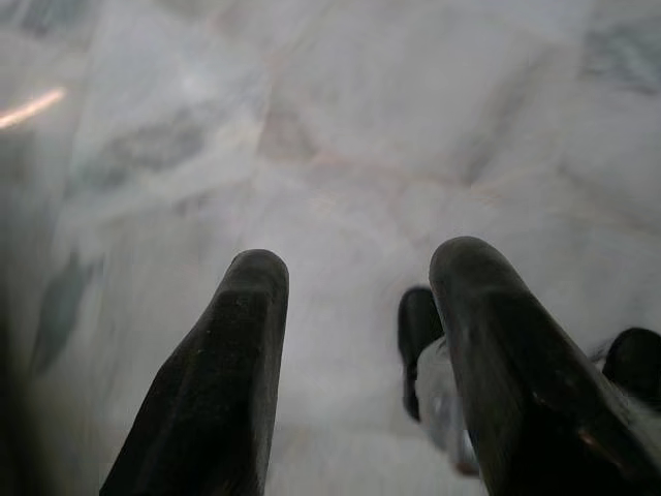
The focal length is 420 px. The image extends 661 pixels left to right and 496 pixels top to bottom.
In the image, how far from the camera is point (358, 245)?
63.4 centimetres

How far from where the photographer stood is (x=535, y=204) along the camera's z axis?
61.8 centimetres

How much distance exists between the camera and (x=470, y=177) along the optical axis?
626 millimetres

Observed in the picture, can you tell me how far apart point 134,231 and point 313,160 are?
309 millimetres

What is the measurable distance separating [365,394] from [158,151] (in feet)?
1.639

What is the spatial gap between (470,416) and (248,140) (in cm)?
63.3

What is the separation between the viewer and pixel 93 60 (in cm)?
70.9

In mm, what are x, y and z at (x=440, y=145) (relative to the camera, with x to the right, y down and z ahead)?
(159, -155, 632)

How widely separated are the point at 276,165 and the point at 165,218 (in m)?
0.195

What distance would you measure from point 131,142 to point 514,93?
0.608 m

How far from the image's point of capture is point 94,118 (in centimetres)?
70.0

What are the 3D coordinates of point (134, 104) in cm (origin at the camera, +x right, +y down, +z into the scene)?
(-32.9, -23.6, 68.7)

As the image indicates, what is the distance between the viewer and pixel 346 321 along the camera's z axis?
631 mm

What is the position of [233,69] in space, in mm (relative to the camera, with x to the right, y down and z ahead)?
(-161, -285, 667)

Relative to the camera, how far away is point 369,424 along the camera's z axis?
2.039 feet

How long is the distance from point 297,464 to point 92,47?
0.763m

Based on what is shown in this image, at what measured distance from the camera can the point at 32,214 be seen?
28.31 inches

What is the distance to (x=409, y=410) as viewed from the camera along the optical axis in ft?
2.009
